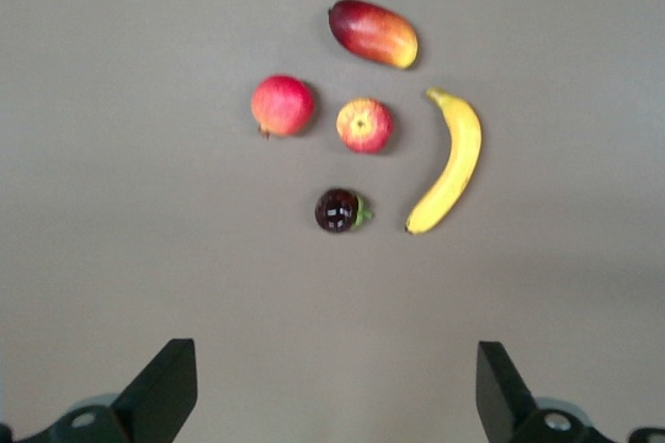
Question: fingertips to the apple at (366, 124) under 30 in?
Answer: yes

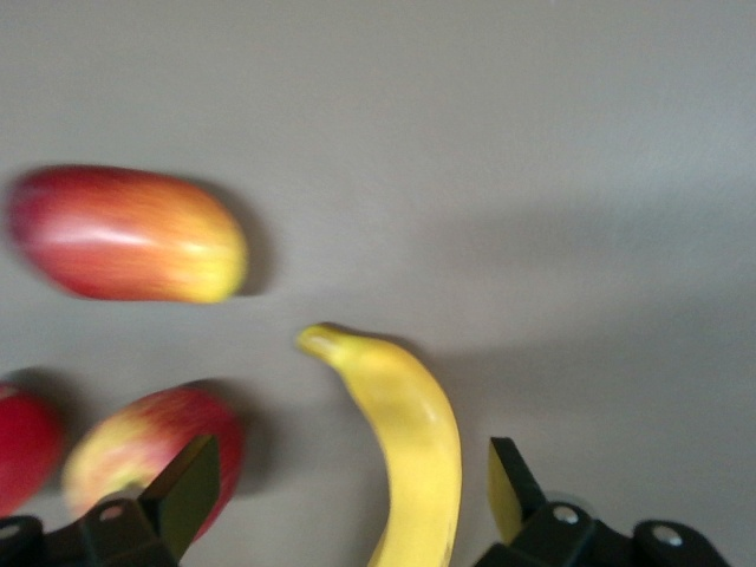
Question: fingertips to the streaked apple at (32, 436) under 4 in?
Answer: no

